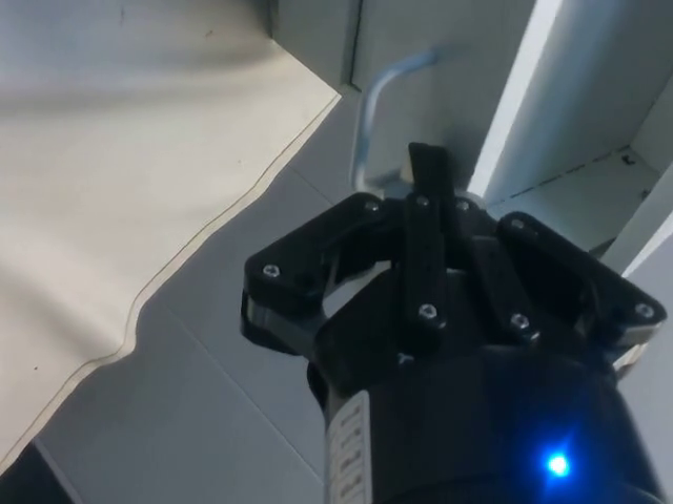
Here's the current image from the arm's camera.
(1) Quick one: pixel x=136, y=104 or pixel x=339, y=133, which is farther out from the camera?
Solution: pixel x=339, y=133
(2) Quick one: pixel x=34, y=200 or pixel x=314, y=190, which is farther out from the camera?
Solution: pixel x=314, y=190
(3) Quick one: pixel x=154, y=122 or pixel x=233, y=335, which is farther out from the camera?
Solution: pixel x=233, y=335
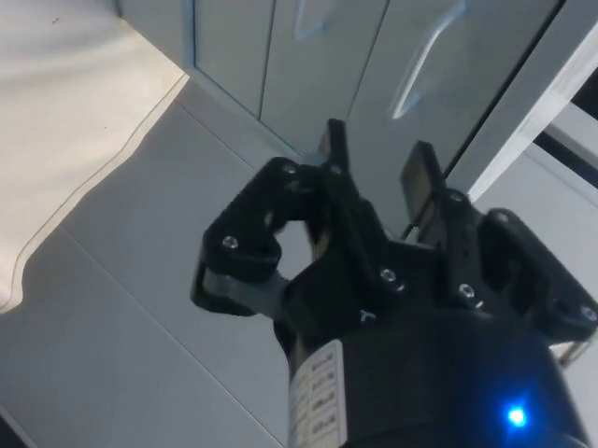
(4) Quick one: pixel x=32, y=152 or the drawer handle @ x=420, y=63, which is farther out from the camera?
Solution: pixel x=32, y=152
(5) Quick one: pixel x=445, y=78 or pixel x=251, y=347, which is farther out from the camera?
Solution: pixel x=251, y=347
